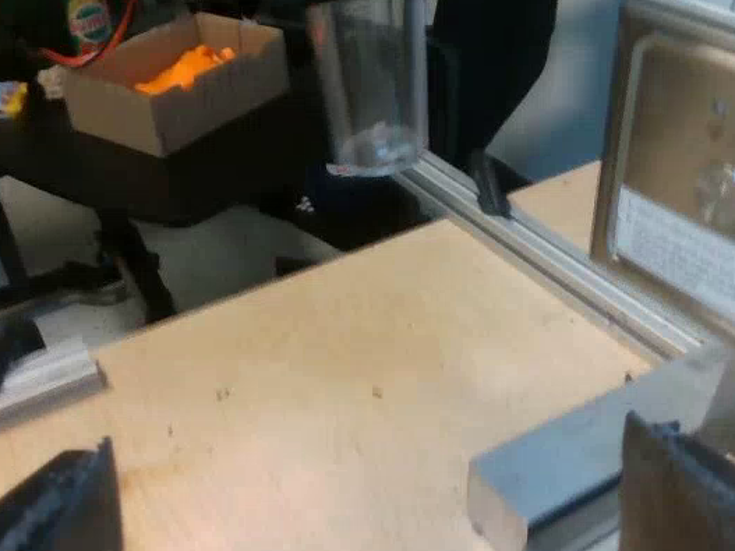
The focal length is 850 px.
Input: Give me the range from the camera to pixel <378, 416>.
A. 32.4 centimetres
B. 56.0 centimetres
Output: B
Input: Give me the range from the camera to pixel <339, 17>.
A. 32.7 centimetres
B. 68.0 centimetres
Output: A
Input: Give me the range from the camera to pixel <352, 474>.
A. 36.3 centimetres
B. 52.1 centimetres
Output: B
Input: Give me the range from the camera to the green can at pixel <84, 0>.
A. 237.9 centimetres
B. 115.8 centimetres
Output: B
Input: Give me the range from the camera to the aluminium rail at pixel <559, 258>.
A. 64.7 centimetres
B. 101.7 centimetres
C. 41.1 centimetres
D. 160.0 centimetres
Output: A
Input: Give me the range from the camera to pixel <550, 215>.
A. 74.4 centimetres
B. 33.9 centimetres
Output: A
